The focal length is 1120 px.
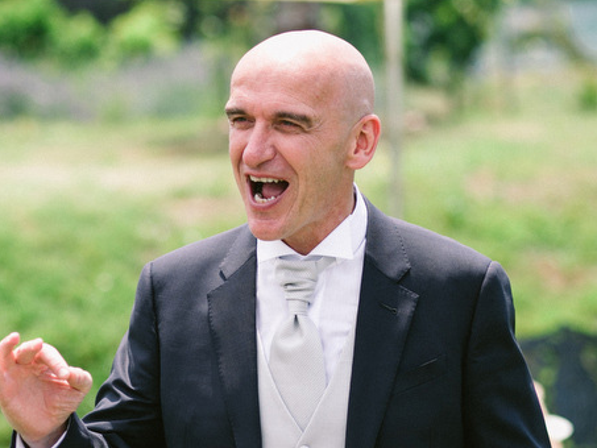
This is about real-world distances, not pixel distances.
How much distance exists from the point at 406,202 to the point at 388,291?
30.9 feet

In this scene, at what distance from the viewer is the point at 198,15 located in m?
17.2

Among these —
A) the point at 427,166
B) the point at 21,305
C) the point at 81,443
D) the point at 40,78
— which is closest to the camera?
the point at 81,443

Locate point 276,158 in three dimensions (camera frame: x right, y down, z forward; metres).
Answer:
(-0.05, -0.15, 2.57)

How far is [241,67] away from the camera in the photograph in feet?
8.52

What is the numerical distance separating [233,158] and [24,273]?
810 centimetres

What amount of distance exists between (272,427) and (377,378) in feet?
0.86

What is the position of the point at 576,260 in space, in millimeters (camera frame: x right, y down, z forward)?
(2804, 369, 11481)

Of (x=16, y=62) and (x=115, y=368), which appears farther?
(x=16, y=62)

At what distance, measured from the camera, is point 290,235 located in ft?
8.63

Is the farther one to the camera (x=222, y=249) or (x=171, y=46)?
(x=171, y=46)

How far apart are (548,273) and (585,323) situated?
0.84 m

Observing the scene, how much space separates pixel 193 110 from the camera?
52.3ft

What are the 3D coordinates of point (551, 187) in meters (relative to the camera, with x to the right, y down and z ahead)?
(2.81, -0.40, 12.66)

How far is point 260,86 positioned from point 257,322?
0.55 metres

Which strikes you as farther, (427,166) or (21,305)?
(427,166)

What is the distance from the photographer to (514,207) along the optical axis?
12.2 m

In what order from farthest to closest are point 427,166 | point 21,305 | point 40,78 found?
point 40,78
point 427,166
point 21,305

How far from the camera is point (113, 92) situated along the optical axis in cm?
1596

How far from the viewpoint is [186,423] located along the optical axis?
2.57 m

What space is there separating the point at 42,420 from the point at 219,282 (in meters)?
0.56

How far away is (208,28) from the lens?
16101 mm

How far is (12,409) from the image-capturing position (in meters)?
2.36
